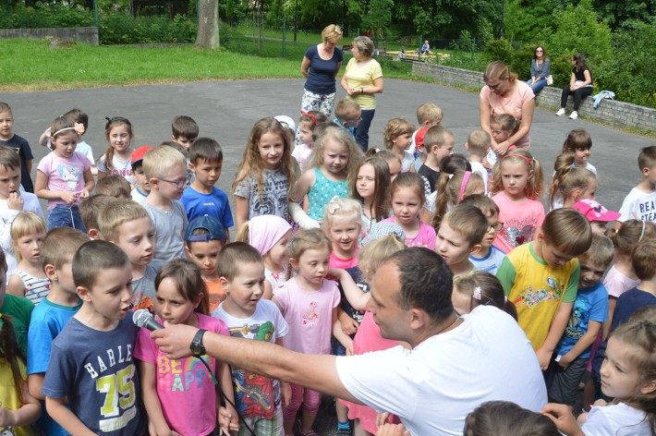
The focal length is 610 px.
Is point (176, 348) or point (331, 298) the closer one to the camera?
point (176, 348)

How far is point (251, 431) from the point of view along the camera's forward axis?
3.30 m

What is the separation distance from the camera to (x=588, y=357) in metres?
4.30

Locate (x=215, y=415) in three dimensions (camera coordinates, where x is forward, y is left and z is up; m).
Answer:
(3.28, 0.61, -1.08)

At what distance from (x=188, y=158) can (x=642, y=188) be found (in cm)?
437

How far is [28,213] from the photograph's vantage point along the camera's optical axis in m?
3.93

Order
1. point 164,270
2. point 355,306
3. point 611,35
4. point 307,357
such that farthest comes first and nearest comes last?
point 611,35 > point 355,306 > point 164,270 > point 307,357

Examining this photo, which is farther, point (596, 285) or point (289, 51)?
point (289, 51)

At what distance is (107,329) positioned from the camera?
9.68 ft

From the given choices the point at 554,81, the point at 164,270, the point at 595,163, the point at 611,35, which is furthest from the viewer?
the point at 611,35

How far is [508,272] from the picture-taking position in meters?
3.99

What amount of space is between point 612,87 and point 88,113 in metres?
13.9

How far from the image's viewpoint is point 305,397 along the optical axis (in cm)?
406

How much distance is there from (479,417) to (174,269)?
5.79 feet

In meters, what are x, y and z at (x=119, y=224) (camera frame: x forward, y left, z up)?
(3.56, 1.24, -0.04)

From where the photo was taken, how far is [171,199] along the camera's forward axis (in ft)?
14.3

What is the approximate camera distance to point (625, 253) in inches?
177

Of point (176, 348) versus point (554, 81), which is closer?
point (176, 348)

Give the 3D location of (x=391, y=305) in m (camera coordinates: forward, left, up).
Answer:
(2.48, -0.26, -0.36)

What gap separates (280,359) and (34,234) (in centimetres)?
216

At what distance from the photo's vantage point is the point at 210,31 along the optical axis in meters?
25.2

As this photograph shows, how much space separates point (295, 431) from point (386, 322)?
81.1 inches

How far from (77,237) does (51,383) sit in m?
0.90
